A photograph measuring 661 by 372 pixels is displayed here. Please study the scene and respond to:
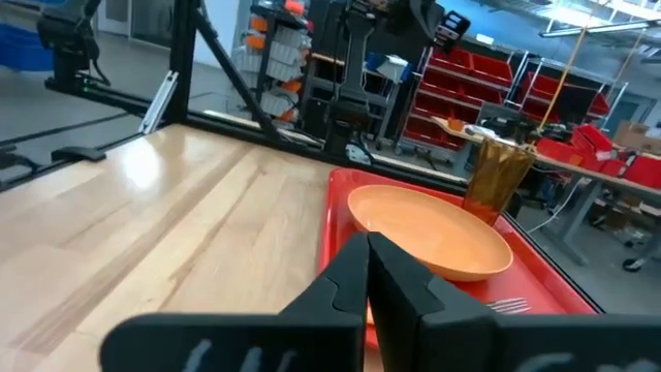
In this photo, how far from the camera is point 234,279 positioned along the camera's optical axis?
1.107 feet

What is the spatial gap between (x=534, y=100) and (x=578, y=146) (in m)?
1.440

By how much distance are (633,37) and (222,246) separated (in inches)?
225.55

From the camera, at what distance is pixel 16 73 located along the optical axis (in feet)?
10.740

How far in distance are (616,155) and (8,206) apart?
3.164m

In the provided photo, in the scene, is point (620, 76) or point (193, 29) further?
point (620, 76)

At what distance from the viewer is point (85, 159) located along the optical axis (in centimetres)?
47.9

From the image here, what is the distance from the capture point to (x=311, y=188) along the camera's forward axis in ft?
1.973

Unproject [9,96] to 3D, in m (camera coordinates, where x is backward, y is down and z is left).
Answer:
(-2.824, -0.780, 2.735)

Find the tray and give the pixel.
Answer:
[339,219]

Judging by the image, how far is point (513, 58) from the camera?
3.731m

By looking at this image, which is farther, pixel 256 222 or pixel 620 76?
pixel 620 76

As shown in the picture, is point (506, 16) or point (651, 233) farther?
point (506, 16)

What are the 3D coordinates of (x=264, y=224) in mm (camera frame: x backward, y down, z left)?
(-450, 49, 88)

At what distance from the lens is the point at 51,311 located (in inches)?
9.97

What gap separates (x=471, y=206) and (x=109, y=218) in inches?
22.07

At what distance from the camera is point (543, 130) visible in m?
2.659

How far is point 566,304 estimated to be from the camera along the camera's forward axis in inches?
17.58
